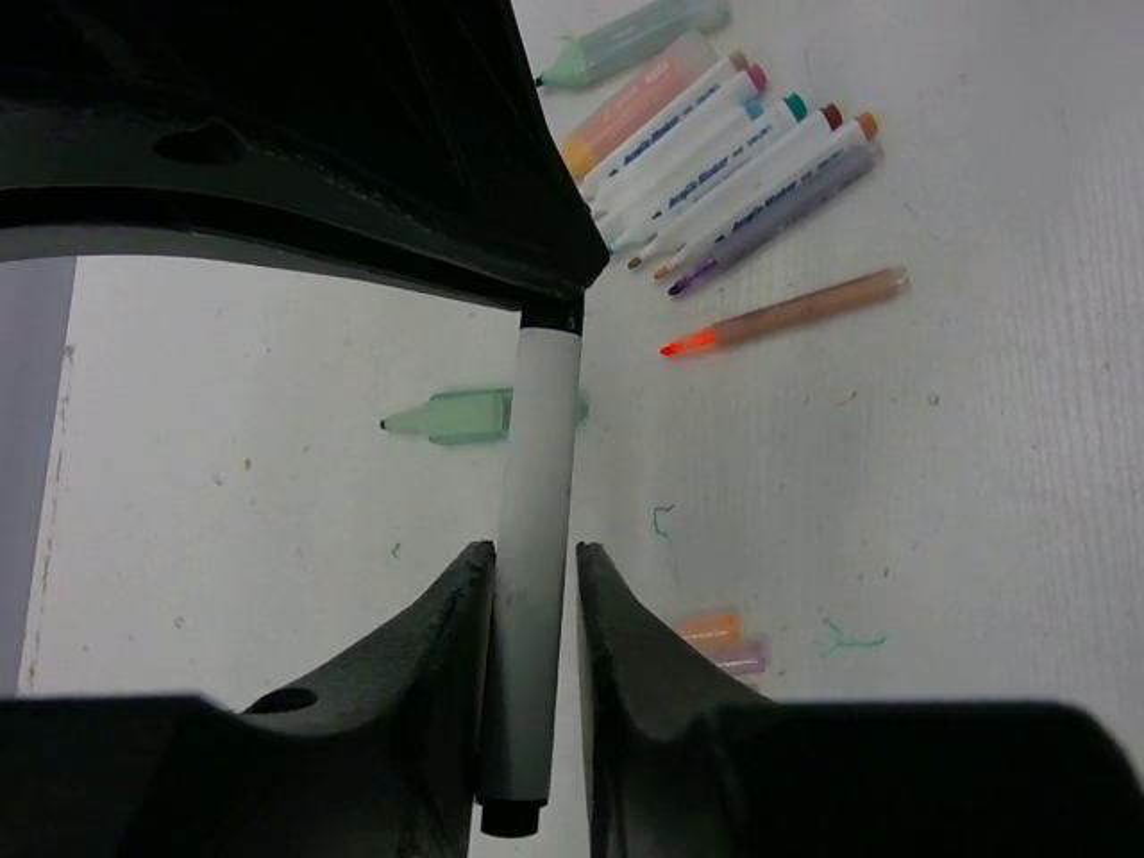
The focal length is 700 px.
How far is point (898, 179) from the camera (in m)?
0.29
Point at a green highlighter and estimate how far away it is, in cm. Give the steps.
Location: (471, 415)
Opposite edges: (446, 392), (446, 445)
Size in pixels = 445 - 392 = 53 px
Real size ≈ 2.8 cm
Depth = focal length · real size / size in pixels = 700 · 2.8 / 53 = 37.0 cm
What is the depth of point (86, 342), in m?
0.51
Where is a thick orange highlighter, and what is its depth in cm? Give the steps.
Location: (883, 285)
Opposite edges: (661, 350), (906, 278)
Size in pixels = √((906 - 661)² + (350 - 278)²) = 255 px
Real size ≈ 10.5 cm
Depth = focal length · real size / size in pixels = 700 · 10.5 / 255 = 28.8 cm
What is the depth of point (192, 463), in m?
0.44
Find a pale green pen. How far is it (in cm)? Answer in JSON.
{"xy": [646, 31], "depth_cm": 33.8}
